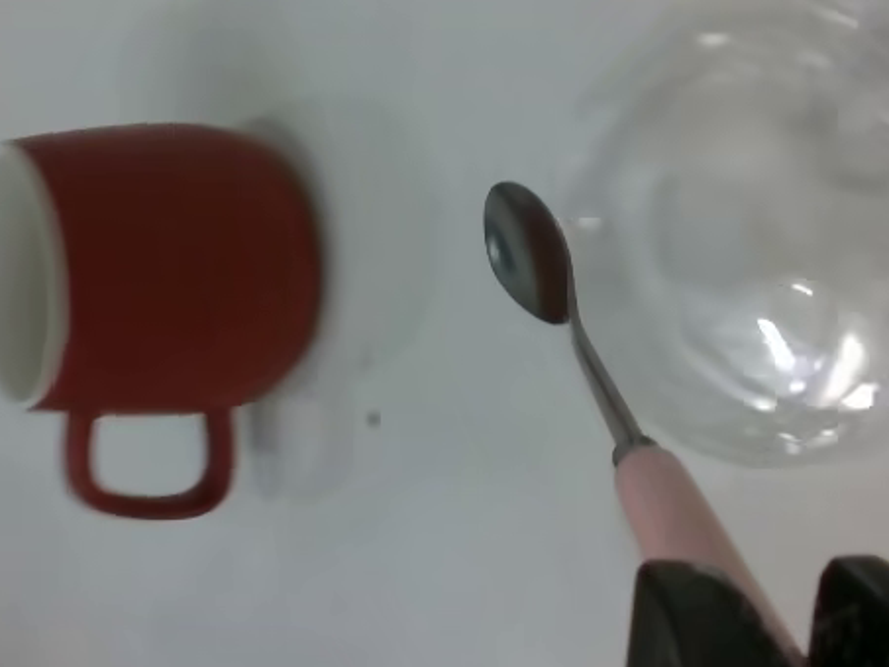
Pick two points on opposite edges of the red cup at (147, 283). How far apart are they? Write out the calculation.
True size ≈ 12.1 cm
Edges: (147, 126), (147, 518)
Size in the image = 518 - 126 = 392 px
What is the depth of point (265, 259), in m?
0.345
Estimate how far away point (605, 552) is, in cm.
28.0
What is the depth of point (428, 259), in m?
0.322
